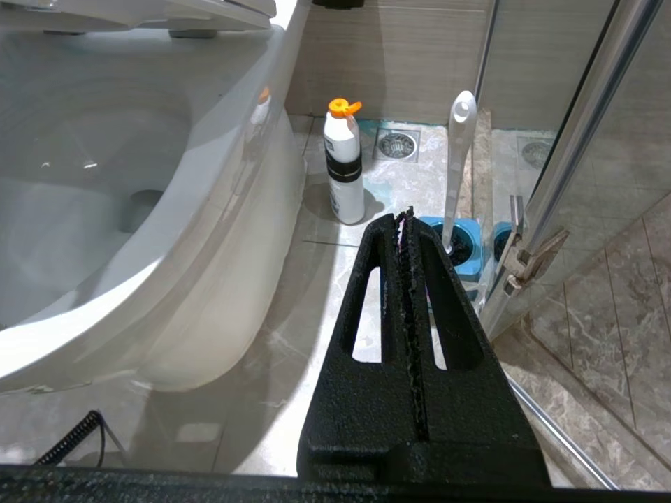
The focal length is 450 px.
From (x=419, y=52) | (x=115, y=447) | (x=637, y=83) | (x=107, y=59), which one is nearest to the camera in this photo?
(x=637, y=83)

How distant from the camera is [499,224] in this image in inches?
20.14

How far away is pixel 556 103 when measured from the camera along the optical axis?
367mm

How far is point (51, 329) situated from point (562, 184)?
1.329 feet

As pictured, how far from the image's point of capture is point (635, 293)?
675 millimetres

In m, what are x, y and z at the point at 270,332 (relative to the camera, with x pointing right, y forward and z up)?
(-0.102, 0.704, -0.126)

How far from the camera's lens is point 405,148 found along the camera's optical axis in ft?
3.024

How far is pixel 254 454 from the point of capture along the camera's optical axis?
2.014ft

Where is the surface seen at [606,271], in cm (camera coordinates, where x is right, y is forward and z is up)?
(43.4, 69.7, -3.2)

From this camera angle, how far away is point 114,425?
65.6 centimetres

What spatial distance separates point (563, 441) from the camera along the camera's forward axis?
552mm

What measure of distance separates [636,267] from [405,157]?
0.458 metres

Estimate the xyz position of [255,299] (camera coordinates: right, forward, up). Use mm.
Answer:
(-114, 649, -69)

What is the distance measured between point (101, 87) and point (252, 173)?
0.250 metres

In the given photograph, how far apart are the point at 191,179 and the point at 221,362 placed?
1.017 feet

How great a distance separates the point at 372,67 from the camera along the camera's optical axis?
870mm

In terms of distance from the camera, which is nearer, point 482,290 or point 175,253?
point 175,253

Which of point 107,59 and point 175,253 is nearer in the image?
point 175,253

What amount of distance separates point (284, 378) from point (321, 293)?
14.7cm

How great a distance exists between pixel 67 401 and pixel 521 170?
2.328 feet

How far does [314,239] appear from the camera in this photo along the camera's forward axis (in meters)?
0.794

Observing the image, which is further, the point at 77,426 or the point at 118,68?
the point at 77,426

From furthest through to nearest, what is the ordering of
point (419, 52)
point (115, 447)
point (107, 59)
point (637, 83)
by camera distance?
point (419, 52) → point (115, 447) → point (107, 59) → point (637, 83)
